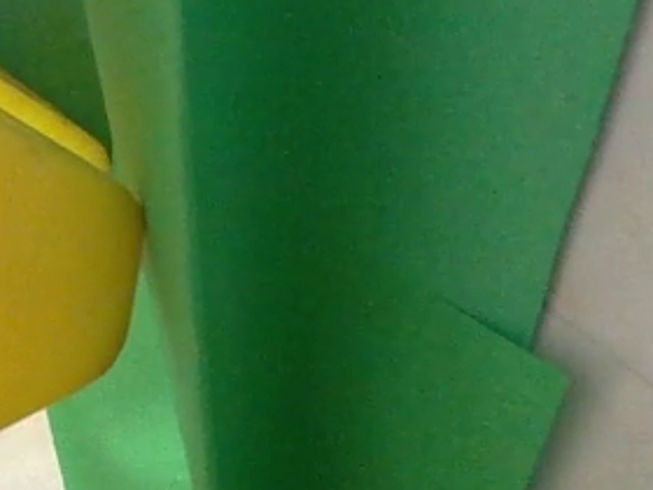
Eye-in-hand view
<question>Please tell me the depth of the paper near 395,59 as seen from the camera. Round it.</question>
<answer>8 centimeters</answer>
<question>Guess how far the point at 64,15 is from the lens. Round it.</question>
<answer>12 centimeters</answer>
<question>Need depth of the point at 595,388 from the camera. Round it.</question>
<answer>8 centimeters</answer>
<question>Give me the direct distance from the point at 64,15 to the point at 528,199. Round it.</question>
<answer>7 centimeters</answer>
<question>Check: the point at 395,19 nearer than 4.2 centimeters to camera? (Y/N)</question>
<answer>N</answer>
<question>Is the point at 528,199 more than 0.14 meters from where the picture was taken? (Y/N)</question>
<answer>N</answer>
